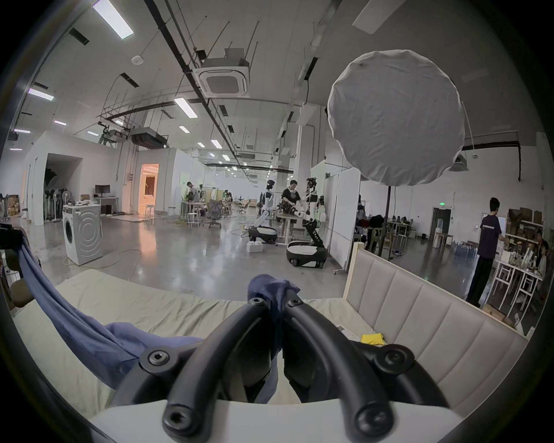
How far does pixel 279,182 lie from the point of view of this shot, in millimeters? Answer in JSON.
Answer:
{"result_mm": 6714}
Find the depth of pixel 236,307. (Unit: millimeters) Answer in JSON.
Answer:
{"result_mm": 807}
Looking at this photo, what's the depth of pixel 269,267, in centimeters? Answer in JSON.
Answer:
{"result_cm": 264.3}
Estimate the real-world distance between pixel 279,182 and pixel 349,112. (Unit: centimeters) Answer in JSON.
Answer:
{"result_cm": 612.5}
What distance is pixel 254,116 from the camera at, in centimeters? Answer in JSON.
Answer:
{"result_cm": 618.0}
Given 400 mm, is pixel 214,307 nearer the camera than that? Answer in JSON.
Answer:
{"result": false}
